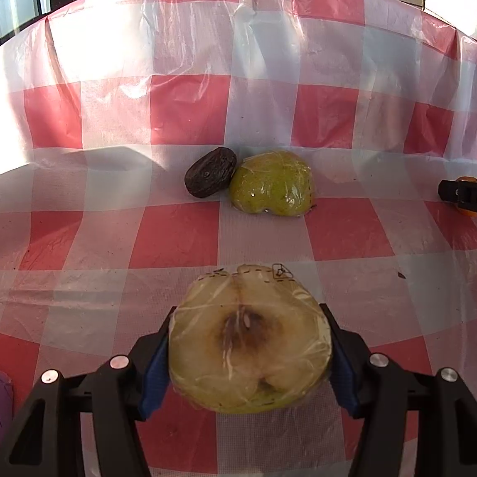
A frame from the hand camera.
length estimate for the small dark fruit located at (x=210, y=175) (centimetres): 4.1
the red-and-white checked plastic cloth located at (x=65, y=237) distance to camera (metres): 0.163
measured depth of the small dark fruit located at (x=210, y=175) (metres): 0.163
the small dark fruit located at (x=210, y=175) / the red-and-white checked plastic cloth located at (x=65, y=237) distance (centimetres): 12.5
